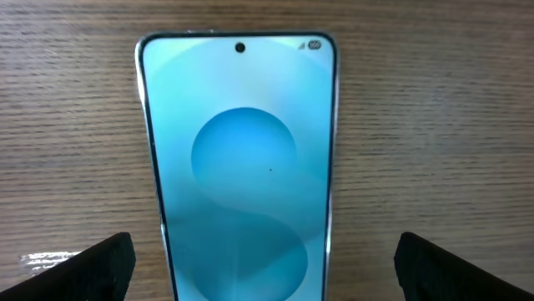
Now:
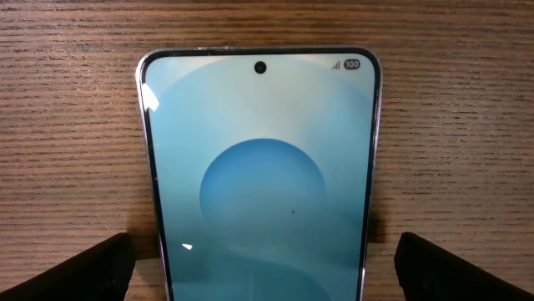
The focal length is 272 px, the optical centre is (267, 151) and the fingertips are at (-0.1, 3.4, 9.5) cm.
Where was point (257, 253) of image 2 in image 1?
[240, 206]
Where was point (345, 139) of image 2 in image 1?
[311, 108]
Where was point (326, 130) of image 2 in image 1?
[295, 100]
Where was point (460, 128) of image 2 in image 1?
[405, 99]
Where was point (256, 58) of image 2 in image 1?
[236, 39]
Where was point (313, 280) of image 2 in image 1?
[288, 228]
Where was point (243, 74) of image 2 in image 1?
[225, 53]
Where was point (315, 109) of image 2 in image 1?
[286, 83]
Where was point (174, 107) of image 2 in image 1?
[168, 81]
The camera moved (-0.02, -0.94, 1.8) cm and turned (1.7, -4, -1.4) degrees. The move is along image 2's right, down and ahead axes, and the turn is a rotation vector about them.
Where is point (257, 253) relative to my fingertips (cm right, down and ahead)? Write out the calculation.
In image 1: (240, 206)
Lens distortion: small
Corrected for the turn = (240, 206) rotated by (-1.7, 4, 1.4) degrees = (258, 214)
Shift in y = 214 - 253 = -39 px
Pixels from centre = 214 - 151 = 63 px
Depth = (focal length × move down - pixels from centre × move ahead) / shift = (272 × (-0.94) - 63 × 1.8) / (-39) = (-255.68 - 113.4) / (-39) = -369.08 / (-39) = 9.5 cm
Right of the camera = (x - centre x) × depth / focal length = (257 - 267) × 9.5 / 272 = -0.3 cm
Down from the camera = (y - centre y) × depth / focal length = (253 - 151) × 9.5 / 272 = 3.6 cm
Offset = (right, down, depth) - fingertips = (-0.3, 3.6, 9.5) - (-0.1, 3.4, 9.5) = (-0.2, 0.2, 0.0) cm
Is that point where the fingertips would close? yes
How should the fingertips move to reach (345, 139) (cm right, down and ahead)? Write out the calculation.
In image 1: (311, 108)
Lens distortion: small
Corrected for the turn = (311, 108) rotated by (-1.7, 4, 1.4) degrees = (331, 117)
Shift in y = 117 - 139 = -22 px
Pixels from centre = 117 - 151 = -34 px
Depth = (focal length × move down - pixels from centre × move ahead) / shift = (272 × (-0.94) - (-34) × 1.8) / (-22) = (-255.68 - (-61.2)) / (-22) = -194.48 / (-22) = 8.8 cm
Right of the camera = (x - centre x) × depth / focal length = (345 - 267) × 8.8 / 272 = 2.5 cm
Down from the camera = (y - centre y) × depth / focal length = (139 - 151) × 8.8 / 272 = -0.4 cm
Offset = (right, down, depth) - fingertips = (2.5, -0.4, 8.8) - (-0.1, 3.4, 9.5) = (2.6, -3.8, -0.7) cm
Is that point where the fingertips would close? no
